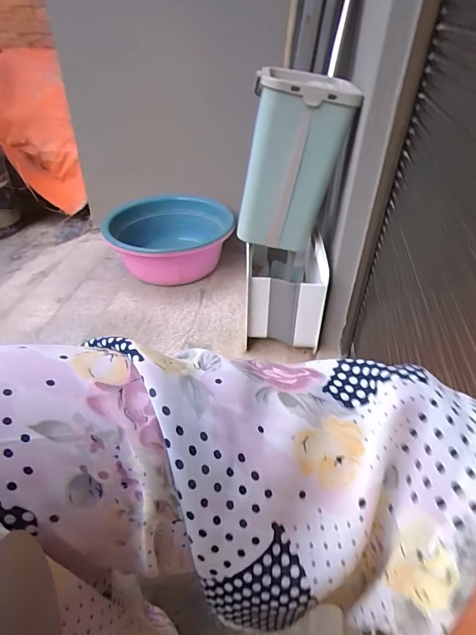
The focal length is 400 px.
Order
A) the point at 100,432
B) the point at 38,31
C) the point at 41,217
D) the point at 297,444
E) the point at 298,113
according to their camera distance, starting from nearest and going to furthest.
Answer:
the point at 100,432 < the point at 297,444 < the point at 298,113 < the point at 41,217 < the point at 38,31

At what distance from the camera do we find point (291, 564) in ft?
0.539

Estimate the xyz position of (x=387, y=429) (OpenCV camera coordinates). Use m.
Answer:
(0.063, 0.047, 0.166)

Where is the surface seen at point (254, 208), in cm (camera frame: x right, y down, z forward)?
(4.4, -29.4, 107.0)

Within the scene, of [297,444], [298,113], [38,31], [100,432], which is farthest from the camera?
[38,31]

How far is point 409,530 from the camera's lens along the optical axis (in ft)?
0.504

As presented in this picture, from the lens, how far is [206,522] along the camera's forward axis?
15.6 cm

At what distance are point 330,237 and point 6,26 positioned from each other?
2335 millimetres

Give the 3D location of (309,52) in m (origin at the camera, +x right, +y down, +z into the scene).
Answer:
(0.220, -0.820, 1.230)

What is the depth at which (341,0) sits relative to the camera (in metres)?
1.071

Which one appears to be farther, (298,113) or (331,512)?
(298,113)

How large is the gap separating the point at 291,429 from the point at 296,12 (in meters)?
1.403

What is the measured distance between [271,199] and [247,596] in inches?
38.08

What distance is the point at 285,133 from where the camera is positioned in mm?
942

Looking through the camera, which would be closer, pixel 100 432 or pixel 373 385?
pixel 100 432

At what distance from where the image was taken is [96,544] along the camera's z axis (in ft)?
0.513

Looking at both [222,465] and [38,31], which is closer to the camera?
[222,465]

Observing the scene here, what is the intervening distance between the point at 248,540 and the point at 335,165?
0.946 metres

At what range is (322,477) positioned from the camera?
174mm

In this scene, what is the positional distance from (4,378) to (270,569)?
0.432 ft

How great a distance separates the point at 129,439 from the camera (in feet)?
0.500

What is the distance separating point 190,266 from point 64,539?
122.5cm

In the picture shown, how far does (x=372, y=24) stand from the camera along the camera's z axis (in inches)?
45.56
